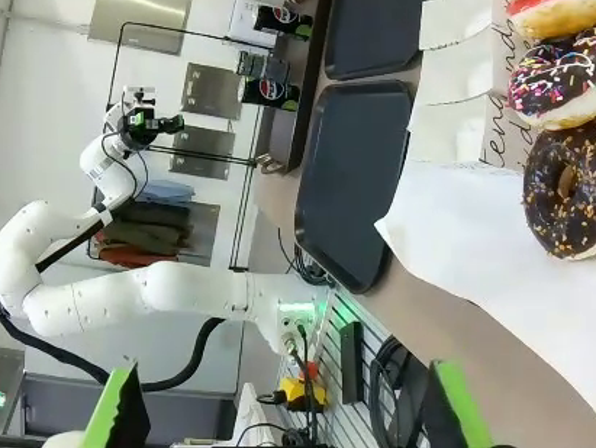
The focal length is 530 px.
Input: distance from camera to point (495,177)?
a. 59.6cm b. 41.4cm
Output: b
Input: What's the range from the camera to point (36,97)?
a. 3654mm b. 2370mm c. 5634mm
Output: a
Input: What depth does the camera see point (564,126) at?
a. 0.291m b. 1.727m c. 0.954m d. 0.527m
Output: a
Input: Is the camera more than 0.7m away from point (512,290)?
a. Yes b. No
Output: b
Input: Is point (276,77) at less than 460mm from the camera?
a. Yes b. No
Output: b
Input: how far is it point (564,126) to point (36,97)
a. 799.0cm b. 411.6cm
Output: b
